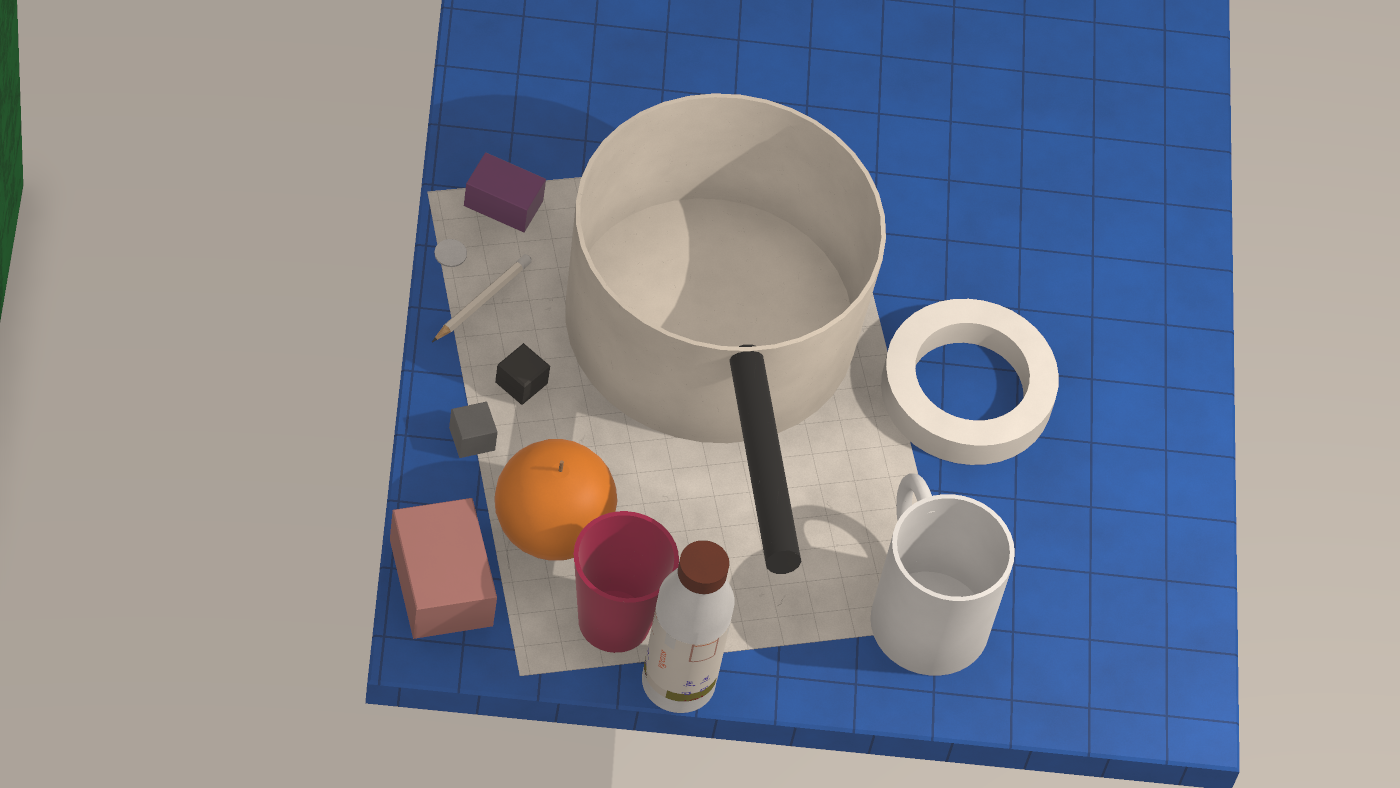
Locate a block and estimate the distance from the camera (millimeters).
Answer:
(443,568), 2750 millimeters

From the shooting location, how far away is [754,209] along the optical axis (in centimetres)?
296.4

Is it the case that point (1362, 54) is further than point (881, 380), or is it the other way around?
point (1362, 54)

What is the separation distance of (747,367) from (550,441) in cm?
13.4

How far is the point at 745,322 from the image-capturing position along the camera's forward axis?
2.91 m

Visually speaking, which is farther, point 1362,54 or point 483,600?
point 1362,54

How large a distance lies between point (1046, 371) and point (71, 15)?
132.7 centimetres

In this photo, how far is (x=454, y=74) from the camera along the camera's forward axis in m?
3.00

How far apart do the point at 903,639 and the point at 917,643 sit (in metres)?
0.01

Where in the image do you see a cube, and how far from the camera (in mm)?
(522, 374), 2849 mm

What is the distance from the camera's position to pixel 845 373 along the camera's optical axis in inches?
114.12

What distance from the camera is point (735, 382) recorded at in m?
2.76

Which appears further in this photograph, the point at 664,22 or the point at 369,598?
the point at 369,598

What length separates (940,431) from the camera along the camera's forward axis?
286.1cm

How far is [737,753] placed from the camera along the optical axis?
3590 mm

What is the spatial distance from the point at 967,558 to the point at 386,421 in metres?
1.02

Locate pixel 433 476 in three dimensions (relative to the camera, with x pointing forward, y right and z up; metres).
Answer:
(2.830, -0.171, -0.053)

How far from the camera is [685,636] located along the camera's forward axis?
2676 millimetres

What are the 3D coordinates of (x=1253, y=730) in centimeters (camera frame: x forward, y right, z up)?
(365.5, 45.9, -27.9)
